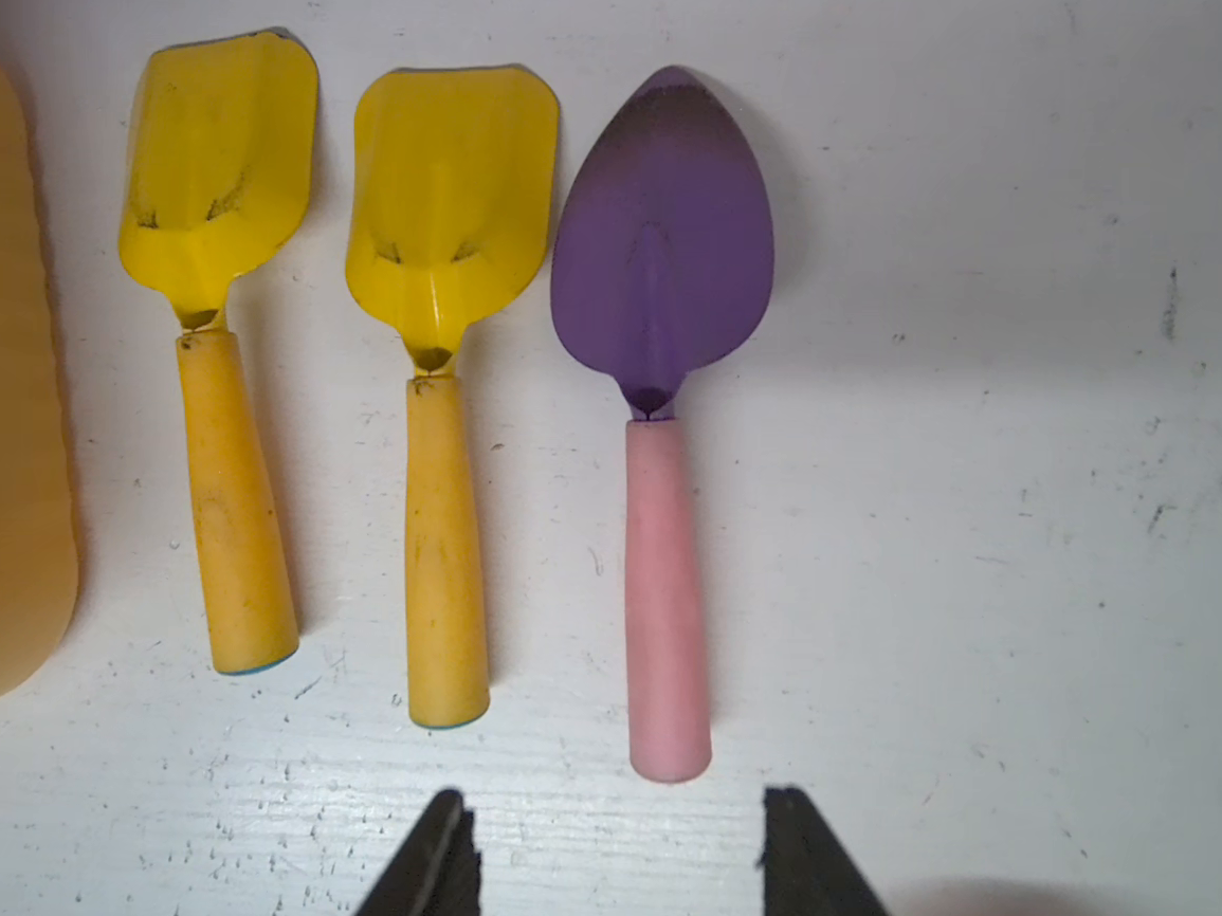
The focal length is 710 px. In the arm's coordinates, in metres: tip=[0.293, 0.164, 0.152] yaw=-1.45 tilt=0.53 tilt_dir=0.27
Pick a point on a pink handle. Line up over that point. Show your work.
Pink handle: at (660, 572)
Where the gripper would land: (648, 626)
Gap right in the image ≈ 0.003 m
Gap up in the image ≈ 0.016 m
Image right, in the arm's axes = (cos(yaw), sin(yaw)) = (cos(-1.45), sin(-1.45)) = (0.121, -0.993)
Image up, in the arm's axes = (-sin(yaw), cos(yaw)) = (0.993, 0.121)
Move = gap right · image right + gap up · image up = 0.003 · (0.121, -0.993) + 0.016 · (0.993, 0.121) = (0.016, -0.001) m
Target = tip + move = (0.293, 0.164) + (0.016, -0.001) = (0.309, 0.163) m
Length of the move = √(0.016² + (-0.001)²) = 0.016 m
Lined up already (within 0.02 m)? 0.016 < 0.02, so yes
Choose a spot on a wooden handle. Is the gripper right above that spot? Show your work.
Wooden handle: at (244, 581)
Where the gripper would land: (648, 626)
Gap right in the image ≈ -0.126 m
Gap up in the image ≈ 0.010 m
Image right, in the arm's axes = (cos(yaw), sin(yaw)) = (cos(-1.45), sin(-1.45)) = (0.121, -0.993)
Image up, in the arm's axes = (-sin(yaw), cos(yaw)) = (0.993, 0.121)
Move = gap right · image right + gap up · image up = -0.126 · (0.121, -0.993) + 0.010 · (0.993, 0.121) = (-0.005, 0.126) m
Target = tip + move = (0.293, 0.164) + (-0.005, 0.126) = (0.288, 0.290) m
Length of the move = √((-0.005)² + 0.126²) = 0.126 m
Lined up (within 0.02 m)? 0.126 ≥ 0.02, so no
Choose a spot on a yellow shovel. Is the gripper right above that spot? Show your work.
Yellow shovel: at (456, 136)
Where the gripper would land: (648, 626)
Gap right in the image ≈ -0.064 m
Gap up in the image ≈ 0.145 m
Image right, in the arm's axes = (cos(yaw), sin(yaw)) = (cos(-1.45), sin(-1.45)) = (0.121, -0.993)
Image up, in the arm's axes = (-sin(yaw), cos(yaw)) = (0.993, 0.121)
Move = gap right · image right + gap up · image up = -0.064 · (0.121, -0.993) + 0.145 · (0.993, 0.121) = (0.136, 0.081) m
Target = tip + move = (0.293, 0.164) + (0.136, 0.081) = (0.429, 0.245) m
Length of the move = √(0.136² + 0.081²) = 0.158 m
Lined up (within 0.02 m)? 0.158 ≥ 0.02, so no
